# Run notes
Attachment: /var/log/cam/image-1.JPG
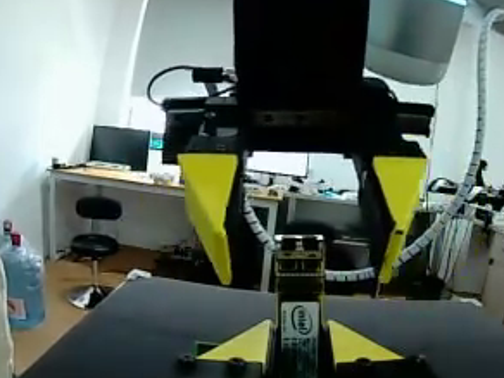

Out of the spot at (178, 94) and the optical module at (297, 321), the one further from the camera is the spot at (178, 94).
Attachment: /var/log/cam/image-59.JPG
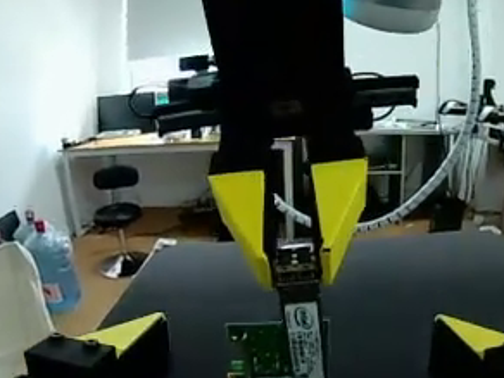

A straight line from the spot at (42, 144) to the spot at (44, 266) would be 1.11 meters long.
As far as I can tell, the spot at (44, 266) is 1.68 meters from the camera.
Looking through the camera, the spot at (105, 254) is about 2.44 meters away.
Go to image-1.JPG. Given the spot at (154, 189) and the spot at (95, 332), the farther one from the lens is the spot at (154, 189).
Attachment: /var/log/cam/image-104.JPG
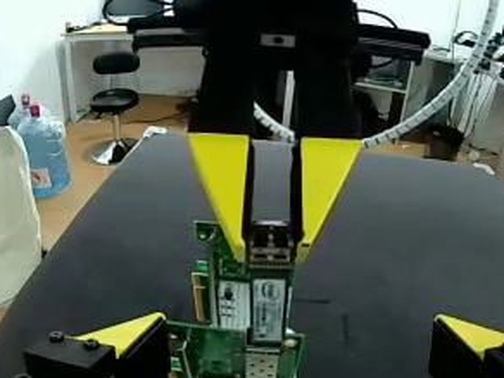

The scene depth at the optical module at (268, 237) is 0.12 meters.
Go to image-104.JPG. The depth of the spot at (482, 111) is 2.12 meters.
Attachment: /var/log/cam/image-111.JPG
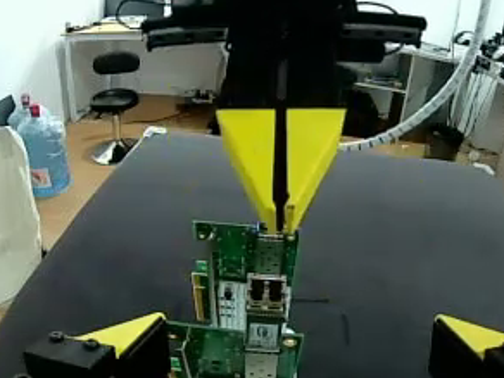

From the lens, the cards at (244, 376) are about 0.17 meters away.
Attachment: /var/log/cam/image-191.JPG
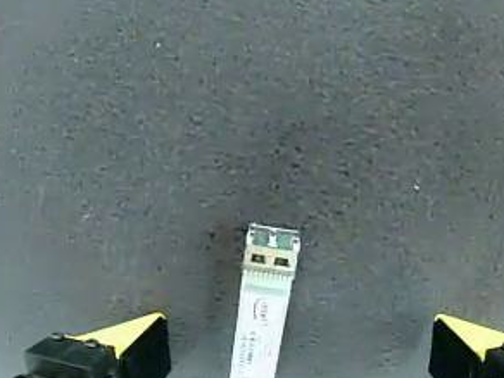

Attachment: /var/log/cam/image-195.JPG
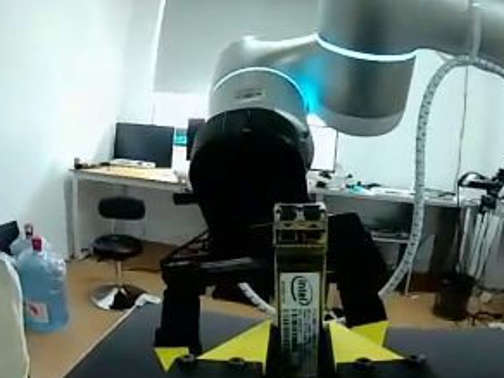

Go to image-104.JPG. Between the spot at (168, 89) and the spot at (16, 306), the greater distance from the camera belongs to the spot at (168, 89).
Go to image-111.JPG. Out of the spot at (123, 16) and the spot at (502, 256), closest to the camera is the spot at (502, 256).
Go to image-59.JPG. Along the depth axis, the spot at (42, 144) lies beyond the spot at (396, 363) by 2.03 meters.
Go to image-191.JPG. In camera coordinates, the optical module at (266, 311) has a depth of 0.10 meters.
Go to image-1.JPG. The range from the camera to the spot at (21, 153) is 2.20 meters.
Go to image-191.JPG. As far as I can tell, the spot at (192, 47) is 0.10 meters from the camera.
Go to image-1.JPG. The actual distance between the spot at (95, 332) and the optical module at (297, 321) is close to 0.44 meters.
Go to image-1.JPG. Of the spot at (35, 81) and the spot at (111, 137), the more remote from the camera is the spot at (111, 137).
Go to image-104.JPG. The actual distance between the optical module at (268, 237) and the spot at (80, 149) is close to 2.51 meters.
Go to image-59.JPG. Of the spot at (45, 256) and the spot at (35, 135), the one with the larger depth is the spot at (35, 135).
